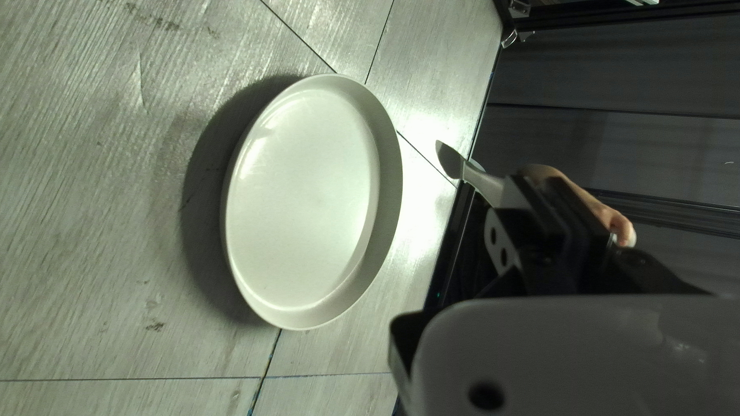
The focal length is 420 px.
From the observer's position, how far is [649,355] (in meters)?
0.07

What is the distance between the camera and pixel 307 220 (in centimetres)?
43.1

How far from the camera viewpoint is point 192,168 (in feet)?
1.06

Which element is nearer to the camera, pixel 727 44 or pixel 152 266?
pixel 152 266

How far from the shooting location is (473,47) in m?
0.69

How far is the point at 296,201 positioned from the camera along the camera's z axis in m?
0.41

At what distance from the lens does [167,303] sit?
323mm

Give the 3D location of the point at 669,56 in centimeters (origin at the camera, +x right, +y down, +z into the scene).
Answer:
(105.6, -53.0, 144.8)

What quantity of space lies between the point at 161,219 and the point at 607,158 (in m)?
1.98

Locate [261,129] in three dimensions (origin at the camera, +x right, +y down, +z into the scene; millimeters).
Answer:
(-93, -69, 364)

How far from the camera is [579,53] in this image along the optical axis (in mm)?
1575

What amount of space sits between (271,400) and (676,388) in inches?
16.92

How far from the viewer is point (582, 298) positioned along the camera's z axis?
0.267 ft

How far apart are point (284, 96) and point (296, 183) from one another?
8.5 cm

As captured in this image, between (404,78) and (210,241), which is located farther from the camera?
(404,78)

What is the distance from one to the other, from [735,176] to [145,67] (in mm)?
2074

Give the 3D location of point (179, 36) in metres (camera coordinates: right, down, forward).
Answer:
(-0.136, -0.124, 0.300)

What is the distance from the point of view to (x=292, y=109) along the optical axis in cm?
39.0

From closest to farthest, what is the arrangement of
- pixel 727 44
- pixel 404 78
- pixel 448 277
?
pixel 404 78, pixel 448 277, pixel 727 44

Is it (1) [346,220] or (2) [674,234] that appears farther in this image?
(2) [674,234]

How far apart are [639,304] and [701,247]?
201.6cm

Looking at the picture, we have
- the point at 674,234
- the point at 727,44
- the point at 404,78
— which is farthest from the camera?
the point at 674,234

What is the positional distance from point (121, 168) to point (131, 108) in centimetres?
4.1
